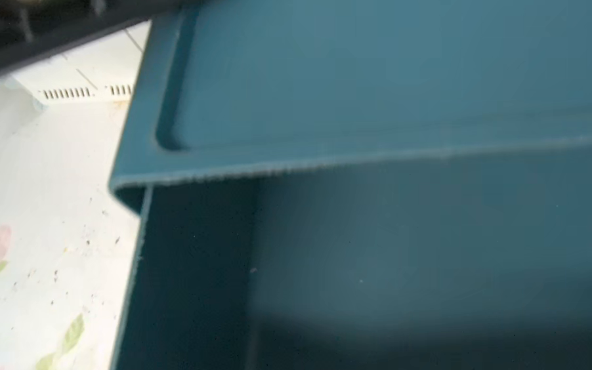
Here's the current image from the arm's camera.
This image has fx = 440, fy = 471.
1. Tell me how far into the scene the spot at pixel column 383, row 264 sits, measured from the camera. Round it. Answer in a sentence.
The range from the camera to the spot at pixel column 383, row 264 is 16 cm.
2. Give me the range from the camera to the spot at pixel column 86, row 149. Round it. Answer in a sentence.
Relative to the camera, the spot at pixel column 86, row 149 sits at a depth of 49 cm.
3. How far into the scene is the spot at pixel column 359, row 44, counting from the camera? Round it. Answer in a sentence.
From the lens, the spot at pixel column 359, row 44 is about 12 cm away.
4. I'd like the distance from the camera to the spot at pixel column 466, row 59. Round it. Answer in a sentence.
The depth of the spot at pixel column 466, row 59 is 10 cm.
